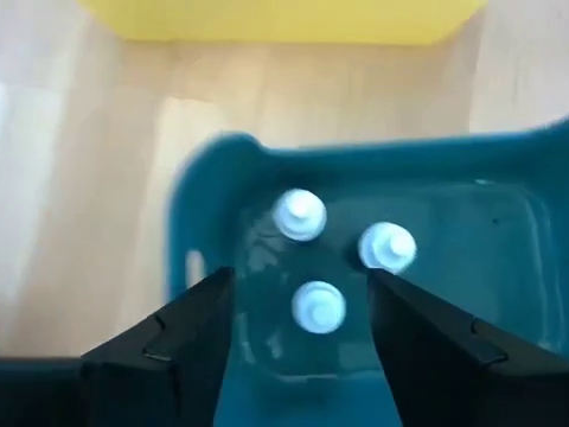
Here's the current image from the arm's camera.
Q: For a student exercise: find the displacement, in the gripper frame, from the fingertips to the teal bin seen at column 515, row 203. No need to be exact.
A: 0.10 meters right, 0.01 meters up, 0.06 meters forward
